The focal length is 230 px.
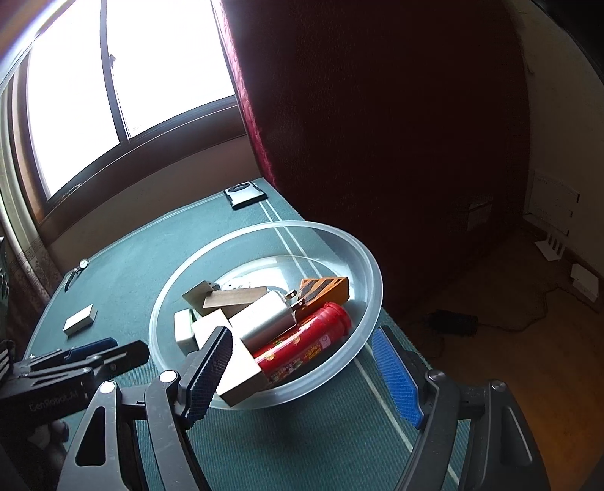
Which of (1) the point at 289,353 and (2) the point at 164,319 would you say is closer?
(1) the point at 289,353

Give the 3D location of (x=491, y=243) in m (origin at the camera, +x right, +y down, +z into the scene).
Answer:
(1.077, -0.043, 1.011)

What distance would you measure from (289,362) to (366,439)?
78 mm

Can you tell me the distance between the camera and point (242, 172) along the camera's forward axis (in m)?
0.76

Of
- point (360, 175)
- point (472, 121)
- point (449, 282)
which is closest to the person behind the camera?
point (360, 175)

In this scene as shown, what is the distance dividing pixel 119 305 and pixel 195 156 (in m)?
0.57

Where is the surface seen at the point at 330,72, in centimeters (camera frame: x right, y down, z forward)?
(6.8, -42.8, 45.7)

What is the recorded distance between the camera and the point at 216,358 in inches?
3.47

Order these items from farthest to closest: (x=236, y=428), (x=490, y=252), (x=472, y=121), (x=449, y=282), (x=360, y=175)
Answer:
(x=490, y=252), (x=449, y=282), (x=472, y=121), (x=360, y=175), (x=236, y=428)

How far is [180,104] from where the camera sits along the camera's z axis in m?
0.69

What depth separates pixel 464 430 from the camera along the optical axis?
0.295 ft

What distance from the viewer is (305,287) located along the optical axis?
0.20 m

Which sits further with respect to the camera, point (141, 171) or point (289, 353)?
point (141, 171)

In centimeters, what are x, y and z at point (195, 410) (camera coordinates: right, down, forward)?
(-3.8, 5.7, 6.0)

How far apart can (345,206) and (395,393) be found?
579 millimetres

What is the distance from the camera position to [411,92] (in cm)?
53.7

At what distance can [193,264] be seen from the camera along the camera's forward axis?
10.42 inches

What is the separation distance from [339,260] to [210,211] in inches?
14.05

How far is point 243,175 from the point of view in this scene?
0.76 metres

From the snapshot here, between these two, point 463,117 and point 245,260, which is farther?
point 463,117

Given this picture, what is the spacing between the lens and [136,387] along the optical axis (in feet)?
0.20

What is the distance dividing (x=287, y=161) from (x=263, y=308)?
44.0 cm

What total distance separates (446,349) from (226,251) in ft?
2.90
